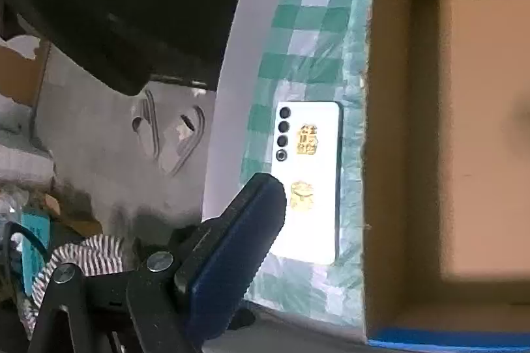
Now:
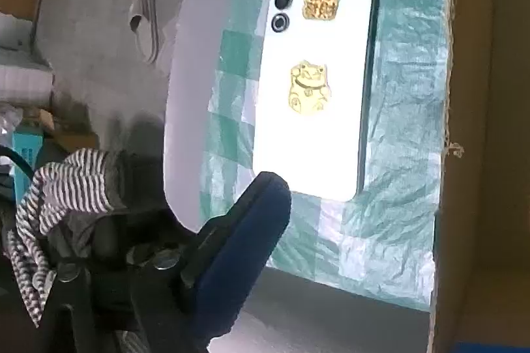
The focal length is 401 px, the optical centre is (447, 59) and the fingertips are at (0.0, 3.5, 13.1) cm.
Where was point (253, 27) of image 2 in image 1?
[263, 157]
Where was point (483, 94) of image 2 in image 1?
[400, 200]
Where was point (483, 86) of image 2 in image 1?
[399, 195]
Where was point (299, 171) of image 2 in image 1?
[298, 246]
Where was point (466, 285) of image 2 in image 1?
[398, 308]
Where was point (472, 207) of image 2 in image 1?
[397, 262]
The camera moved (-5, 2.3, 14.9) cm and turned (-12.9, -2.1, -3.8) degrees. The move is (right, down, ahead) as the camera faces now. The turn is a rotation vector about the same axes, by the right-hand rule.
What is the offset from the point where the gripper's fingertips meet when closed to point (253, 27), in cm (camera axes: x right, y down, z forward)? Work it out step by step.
In image 1: (263, 157)
Lens distortion: too large to triangulate
Depth by eye ≈ 24.8 cm
Right of the camera ≈ -13.1 cm
Down from the camera ≈ -2.2 cm
From the fingertips = (right, down, depth) − fingertips = (-13.1, -2.2, 24.8) − (0.0, 3.5, 13.1) = (-13.1, -5.7, 11.7) cm
Is that point where the fingertips would close? no
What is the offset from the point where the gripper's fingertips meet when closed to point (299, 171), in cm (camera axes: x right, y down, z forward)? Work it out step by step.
In image 1: (298, 246)
Lens distortion: too large to triangulate
Depth by eye ≈ 22.7 cm
Right of the camera ≈ -9.0 cm
Down from the camera ≈ 6.9 cm
From the fingertips = (right, down, depth) − fingertips = (-9.0, 6.9, 22.7) − (0.0, 3.5, 13.1) = (-9.0, 3.4, 9.6) cm
Is that point where the fingertips would close? no
